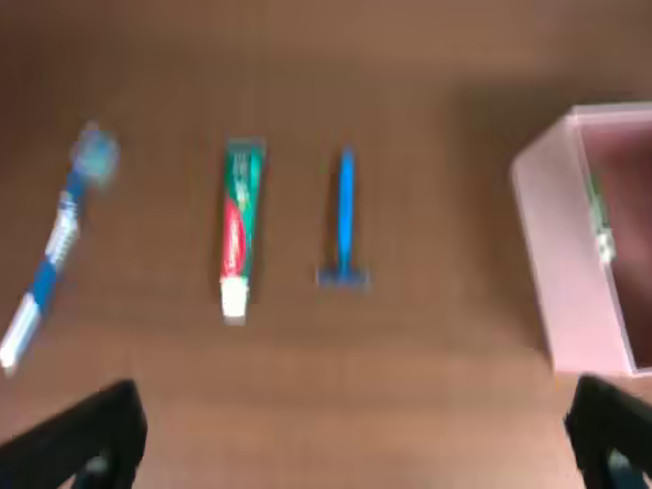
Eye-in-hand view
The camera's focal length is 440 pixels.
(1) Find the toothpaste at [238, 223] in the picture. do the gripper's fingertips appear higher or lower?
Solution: Lower.
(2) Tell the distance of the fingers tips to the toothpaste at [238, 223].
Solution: 279 mm.
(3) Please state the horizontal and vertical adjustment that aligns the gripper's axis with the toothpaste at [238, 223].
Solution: Left by 97 mm, then down by 67 mm.
